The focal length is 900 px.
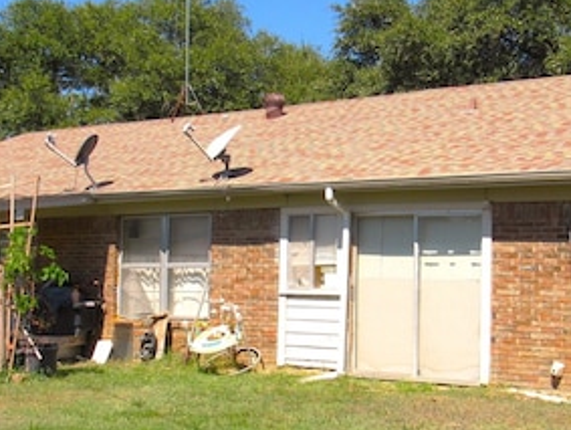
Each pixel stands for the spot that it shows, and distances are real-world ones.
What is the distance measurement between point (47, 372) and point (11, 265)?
154 centimetres

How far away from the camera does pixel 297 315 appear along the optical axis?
1264 cm

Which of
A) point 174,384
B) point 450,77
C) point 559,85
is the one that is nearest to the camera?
point 174,384

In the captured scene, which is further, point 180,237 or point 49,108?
point 49,108

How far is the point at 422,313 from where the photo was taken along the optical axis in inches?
458

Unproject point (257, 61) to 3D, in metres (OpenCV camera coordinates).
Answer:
(-1.12, -6.37, 38.01)

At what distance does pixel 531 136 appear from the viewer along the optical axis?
11655mm

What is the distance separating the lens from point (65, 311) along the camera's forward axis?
1455 cm

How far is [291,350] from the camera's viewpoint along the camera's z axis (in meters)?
12.6

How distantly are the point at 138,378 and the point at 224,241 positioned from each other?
245 cm

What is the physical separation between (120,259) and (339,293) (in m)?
4.14

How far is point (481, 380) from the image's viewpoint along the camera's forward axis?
35.9 feet

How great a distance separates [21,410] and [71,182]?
6542mm

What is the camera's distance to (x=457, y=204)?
37.3ft

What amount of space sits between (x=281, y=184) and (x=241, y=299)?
1902 mm

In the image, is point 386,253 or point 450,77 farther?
point 450,77

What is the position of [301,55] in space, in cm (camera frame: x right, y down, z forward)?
(80, -738, 4210)

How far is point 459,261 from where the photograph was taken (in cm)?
1140

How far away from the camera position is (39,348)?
1244 centimetres

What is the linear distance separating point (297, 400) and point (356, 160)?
156 inches

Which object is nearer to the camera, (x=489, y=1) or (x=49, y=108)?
(x=489, y=1)

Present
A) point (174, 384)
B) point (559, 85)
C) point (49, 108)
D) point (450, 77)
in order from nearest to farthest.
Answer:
1. point (174, 384)
2. point (559, 85)
3. point (450, 77)
4. point (49, 108)

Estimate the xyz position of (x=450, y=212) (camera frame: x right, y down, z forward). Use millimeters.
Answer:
(2136, -27, 11463)
